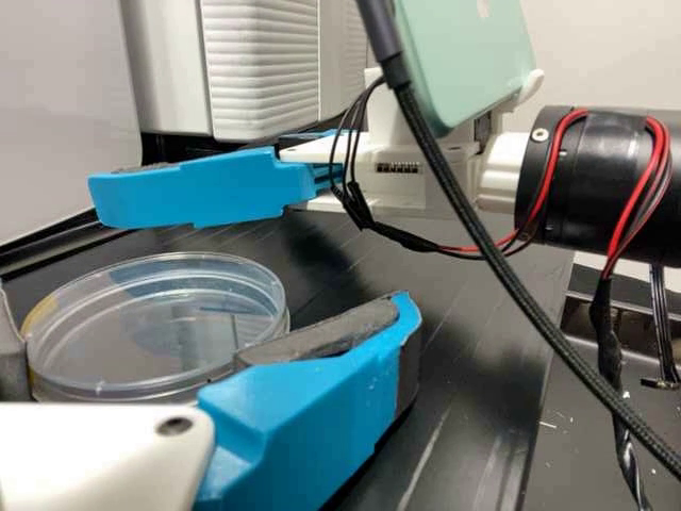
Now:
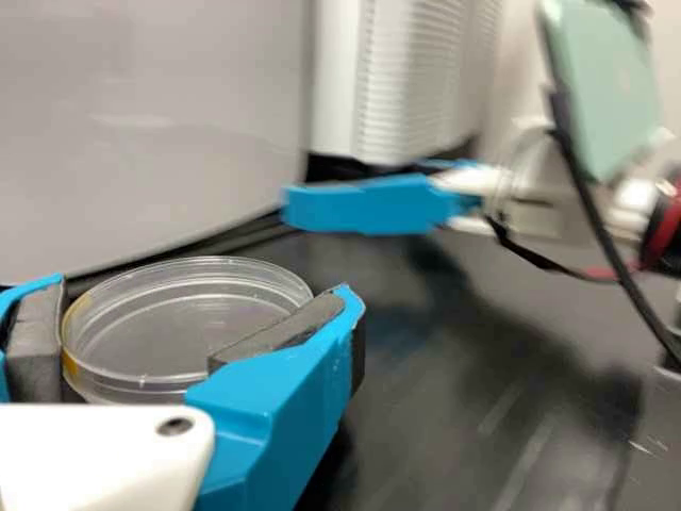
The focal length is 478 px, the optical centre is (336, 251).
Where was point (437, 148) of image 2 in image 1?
[316, 121]
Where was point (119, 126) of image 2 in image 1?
out of view
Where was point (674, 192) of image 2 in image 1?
[550, 141]
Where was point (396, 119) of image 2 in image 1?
[251, 86]
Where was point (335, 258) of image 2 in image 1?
hidden
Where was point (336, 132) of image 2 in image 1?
[183, 106]
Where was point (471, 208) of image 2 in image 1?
[328, 182]
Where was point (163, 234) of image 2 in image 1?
out of view
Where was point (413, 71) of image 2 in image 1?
[264, 27]
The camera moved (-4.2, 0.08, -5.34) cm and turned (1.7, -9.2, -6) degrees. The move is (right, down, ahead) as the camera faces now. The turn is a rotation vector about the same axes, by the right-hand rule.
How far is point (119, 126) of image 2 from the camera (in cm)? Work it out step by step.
Match in image 1: out of view, so can't triangulate
Estimated depth: about 25.1 cm
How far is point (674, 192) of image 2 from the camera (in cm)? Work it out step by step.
Match in image 1: (550, 141)
Lens distortion: small
Without the rotation = (550, 141) rotated by (-1.7, 9.2, 6) degrees = (659, 175)
Disparity in y = 175 - 192 = -17 px
Pixels from centre = 175 - 251 = -76 px
Depth = (focal length * move down - pixels from centre * move ahead) / disparity = (478 * 0.08 - (-76) * (-5.34)) / (-17) = (38.24 - 405.84) / (-17) = -367.6 / (-17) = 21.6 cm
